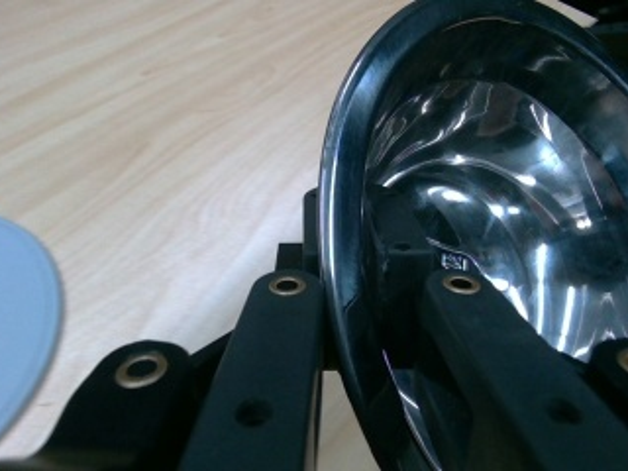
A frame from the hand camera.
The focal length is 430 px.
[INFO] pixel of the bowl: <536, 226>
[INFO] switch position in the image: switch not found
